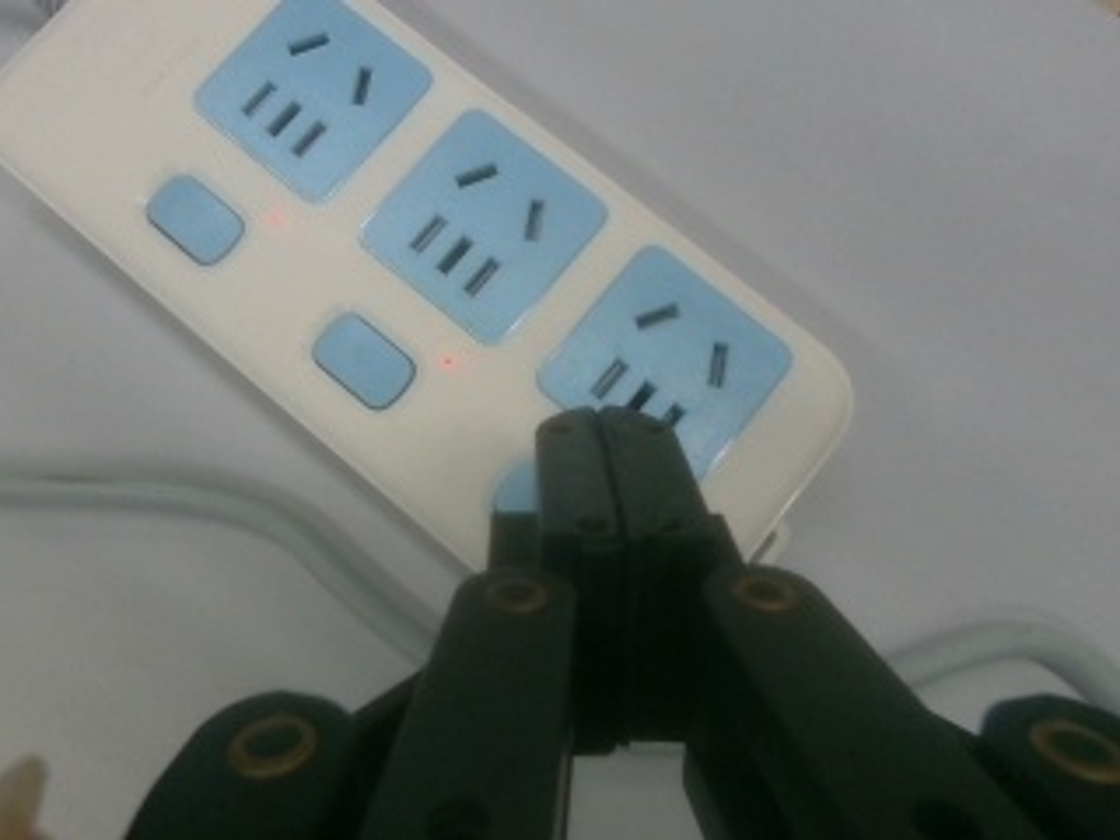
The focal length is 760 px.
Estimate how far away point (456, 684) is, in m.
0.061
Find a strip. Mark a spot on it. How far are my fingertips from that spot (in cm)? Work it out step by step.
Where the fingertips would meet: pixel (590, 463), depth ≈ 11.2 cm
Strip: pixel (316, 229), depth ≈ 14.0 cm
Ahead = object depth - fingertip depth = 14.0 - 11.2 = 2.8 cm
Right of the fingertips ≈ -4.8 cm
Down from the fingertips ≈ -4.2 cm
Straight-line distance = √(ahead² + right² + down²) = √(2.8² + (-4.8)² + (-4.2)²) = 7.0 cm
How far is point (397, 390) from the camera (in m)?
0.136
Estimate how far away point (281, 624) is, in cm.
15.9
